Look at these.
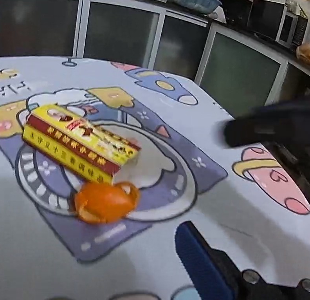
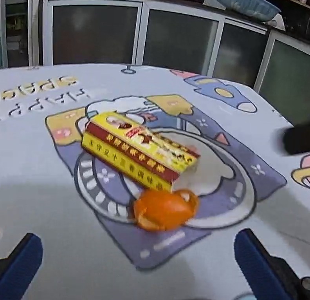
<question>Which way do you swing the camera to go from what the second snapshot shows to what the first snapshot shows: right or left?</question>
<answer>right</answer>
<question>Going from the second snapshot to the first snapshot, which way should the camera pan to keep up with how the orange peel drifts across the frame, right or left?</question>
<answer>left</answer>
